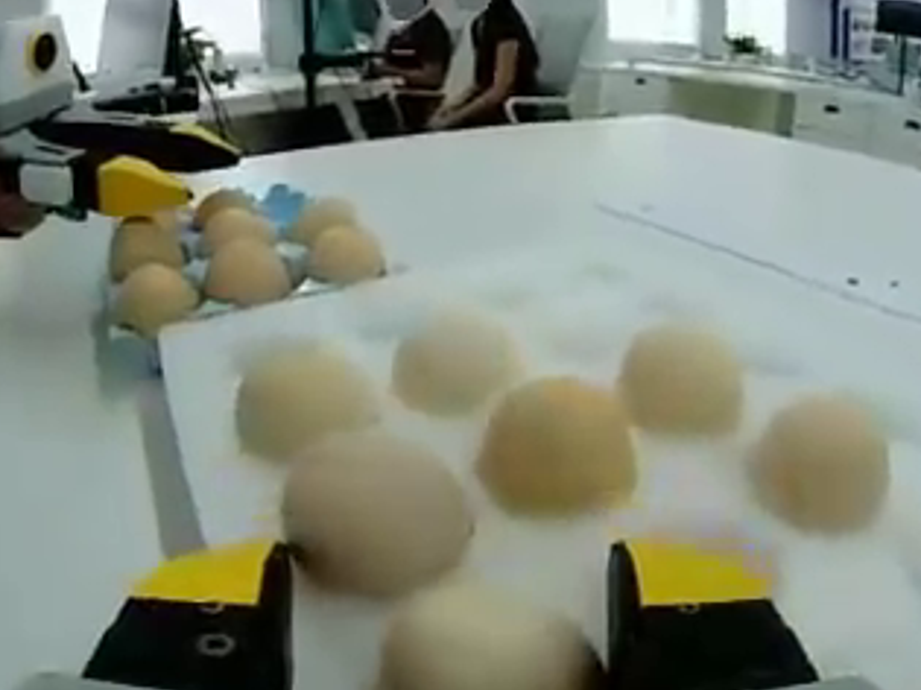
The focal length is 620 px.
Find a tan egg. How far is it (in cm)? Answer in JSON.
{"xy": [559, 442], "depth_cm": 14.6}
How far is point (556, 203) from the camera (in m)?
0.540
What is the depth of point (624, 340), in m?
0.226
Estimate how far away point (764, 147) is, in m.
0.834
